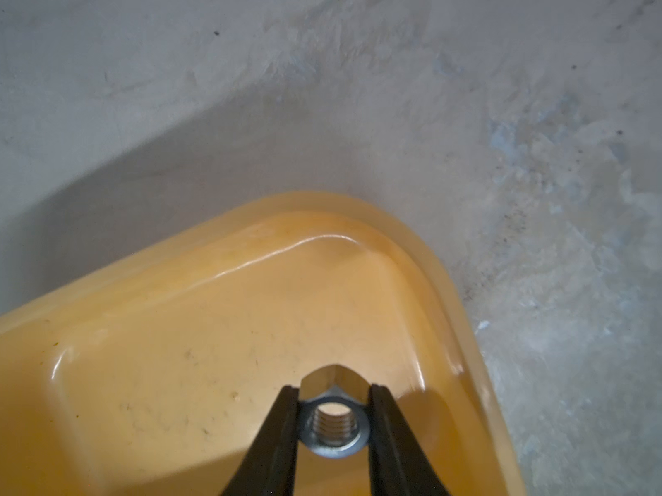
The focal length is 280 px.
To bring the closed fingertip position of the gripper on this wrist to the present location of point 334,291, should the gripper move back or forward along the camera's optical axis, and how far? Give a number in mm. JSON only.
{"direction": "forward", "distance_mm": 57}

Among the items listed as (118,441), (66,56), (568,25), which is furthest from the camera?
(118,441)

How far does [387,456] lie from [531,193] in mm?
134

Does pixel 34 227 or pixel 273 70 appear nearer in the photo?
pixel 273 70

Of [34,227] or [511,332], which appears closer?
[511,332]

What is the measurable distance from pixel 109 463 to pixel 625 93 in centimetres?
34.8

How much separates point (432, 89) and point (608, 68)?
81 mm

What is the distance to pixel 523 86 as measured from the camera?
13.4cm

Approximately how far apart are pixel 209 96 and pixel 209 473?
0.21 meters

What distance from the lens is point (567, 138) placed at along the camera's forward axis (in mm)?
135

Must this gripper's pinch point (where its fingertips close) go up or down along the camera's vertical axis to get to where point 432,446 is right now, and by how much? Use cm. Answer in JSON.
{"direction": "down", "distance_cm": 5.2}

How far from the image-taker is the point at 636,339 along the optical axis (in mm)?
143

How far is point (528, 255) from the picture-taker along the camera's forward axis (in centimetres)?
14.3

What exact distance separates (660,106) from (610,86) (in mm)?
25

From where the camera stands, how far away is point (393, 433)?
0.07 metres

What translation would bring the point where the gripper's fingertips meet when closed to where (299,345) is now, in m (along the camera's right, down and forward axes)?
(-0.019, 0.001, 0.063)

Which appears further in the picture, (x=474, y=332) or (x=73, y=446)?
(x=73, y=446)

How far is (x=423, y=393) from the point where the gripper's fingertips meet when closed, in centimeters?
8.1

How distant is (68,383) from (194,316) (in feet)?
0.32

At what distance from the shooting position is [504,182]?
0.14m

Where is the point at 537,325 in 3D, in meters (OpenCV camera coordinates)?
(0.110, 0.039, 0.147)

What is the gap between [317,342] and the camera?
0.16 meters

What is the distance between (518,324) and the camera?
14.8 centimetres

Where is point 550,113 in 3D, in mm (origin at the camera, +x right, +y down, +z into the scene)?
(107, -61, 134)

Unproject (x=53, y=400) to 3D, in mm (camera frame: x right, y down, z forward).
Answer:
(-173, 88, 176)

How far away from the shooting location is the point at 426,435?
0.16m

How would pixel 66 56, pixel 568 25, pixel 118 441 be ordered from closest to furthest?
pixel 568 25 < pixel 66 56 < pixel 118 441
